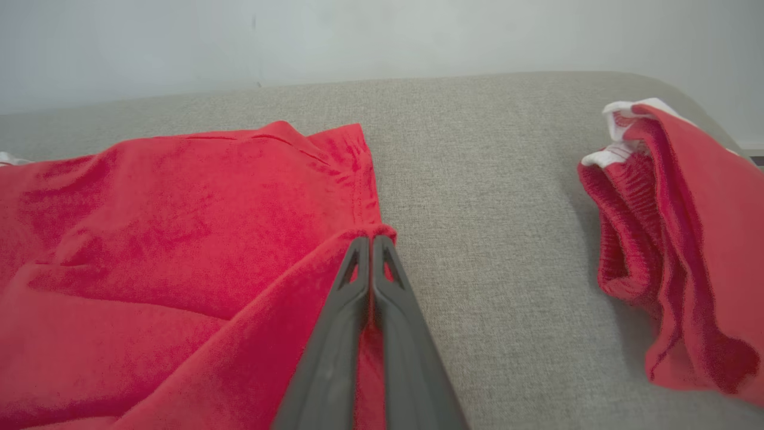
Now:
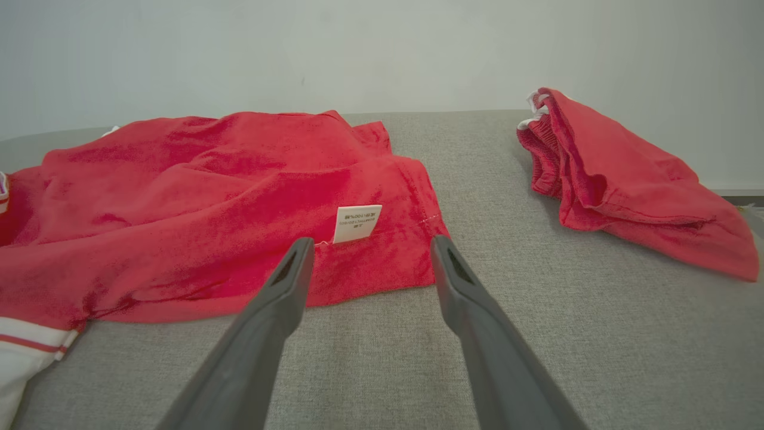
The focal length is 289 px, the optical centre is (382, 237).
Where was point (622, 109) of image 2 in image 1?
[687, 56]
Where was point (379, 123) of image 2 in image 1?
[357, 128]
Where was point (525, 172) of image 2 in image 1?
[583, 233]
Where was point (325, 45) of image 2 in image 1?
out of view
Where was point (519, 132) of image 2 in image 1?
[582, 170]
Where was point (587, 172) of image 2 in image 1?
[720, 324]
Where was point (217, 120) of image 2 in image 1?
[93, 160]
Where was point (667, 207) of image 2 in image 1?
out of view
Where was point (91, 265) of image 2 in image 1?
out of view
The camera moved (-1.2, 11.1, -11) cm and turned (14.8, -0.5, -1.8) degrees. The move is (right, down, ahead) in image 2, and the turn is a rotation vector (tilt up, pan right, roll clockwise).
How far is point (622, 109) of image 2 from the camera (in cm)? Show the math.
Match in image 1: (687, 56)
Lens distortion: too large to triangulate
Depth by eye ≈ 57.2 cm
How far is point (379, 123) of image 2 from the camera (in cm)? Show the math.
Match in image 1: (357, 128)
Lens distortion: small
With the camera's turn undone = (357, 128) rotated by (-14.8, 0.5, 1.8) degrees = (363, 207)
Shift in y = 207 − 123 = 84 px
Pixels from centre = 207 − 237 = -30 px
Depth = (focal length × move down − pixels from centre × move ahead) / shift = (289 × 11.1 − (-30) × (-11)) / 84 = (3207.9 − 330) / 84 = 2877.9 / 84 = 34.3 cm
